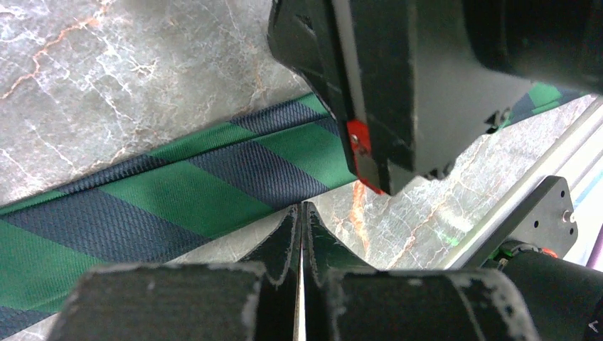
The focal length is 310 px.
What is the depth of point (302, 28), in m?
0.102
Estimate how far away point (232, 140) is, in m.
0.134
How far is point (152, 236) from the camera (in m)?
0.123
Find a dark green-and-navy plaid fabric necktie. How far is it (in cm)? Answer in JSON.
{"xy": [141, 212], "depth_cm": 12.0}
